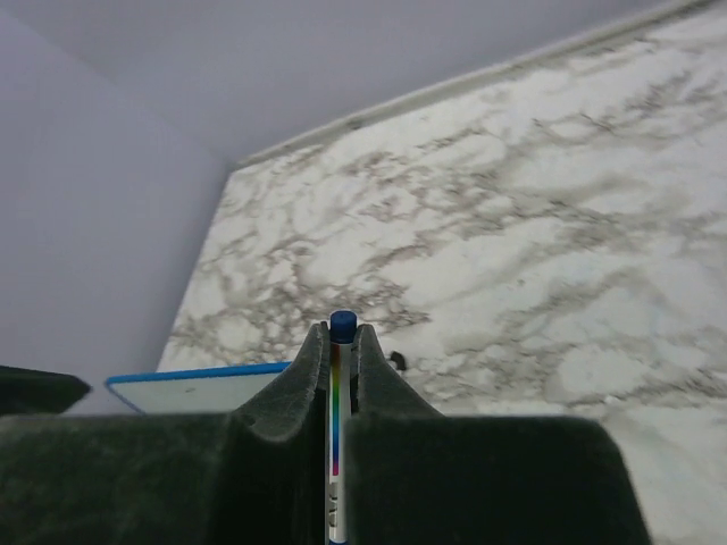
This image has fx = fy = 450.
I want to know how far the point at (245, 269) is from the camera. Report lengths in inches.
About 29.7 in.
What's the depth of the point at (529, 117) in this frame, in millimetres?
Maybe 521 mm.
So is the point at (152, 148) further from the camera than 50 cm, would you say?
yep
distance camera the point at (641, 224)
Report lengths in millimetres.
That's 394 mm.
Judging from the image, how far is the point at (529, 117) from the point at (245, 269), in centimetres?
I get 49.3 cm.
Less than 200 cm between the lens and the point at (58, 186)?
yep
